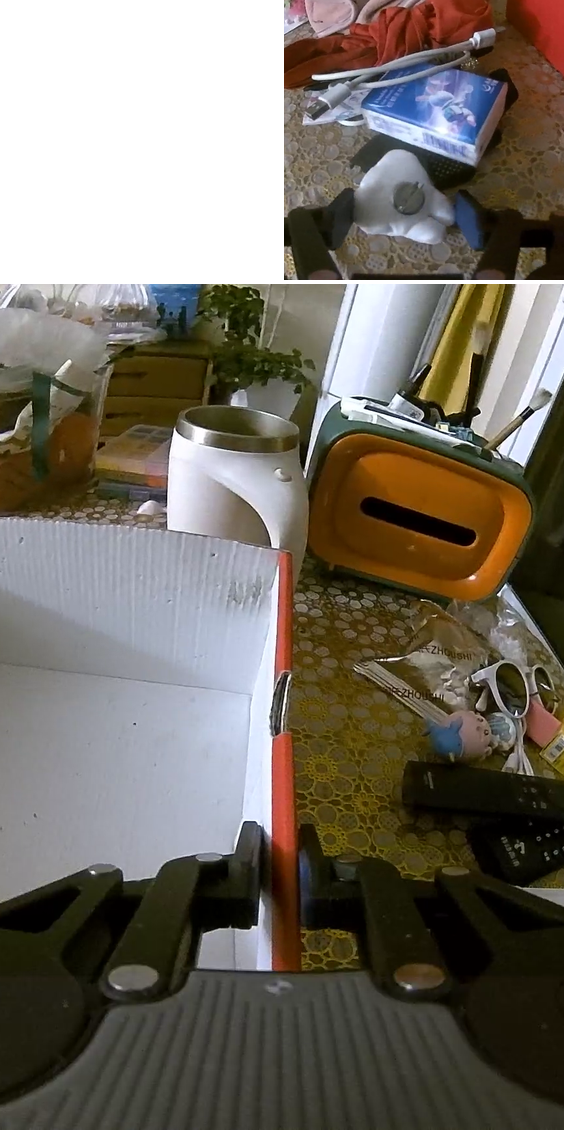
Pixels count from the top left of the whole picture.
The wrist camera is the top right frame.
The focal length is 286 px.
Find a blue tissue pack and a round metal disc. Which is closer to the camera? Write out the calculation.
Blue tissue pack: at (438, 107), depth: about 15.4 cm
Round metal disc: at (407, 201), depth: about 13.4 cm
Depths: 13.4 < 15.4
Answer: round metal disc
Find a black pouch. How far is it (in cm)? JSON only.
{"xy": [445, 168], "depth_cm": 17.2}
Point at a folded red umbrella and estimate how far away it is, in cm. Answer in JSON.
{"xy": [399, 32], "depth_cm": 21.0}
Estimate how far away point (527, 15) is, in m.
0.271
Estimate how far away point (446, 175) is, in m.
0.173
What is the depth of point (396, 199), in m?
0.134
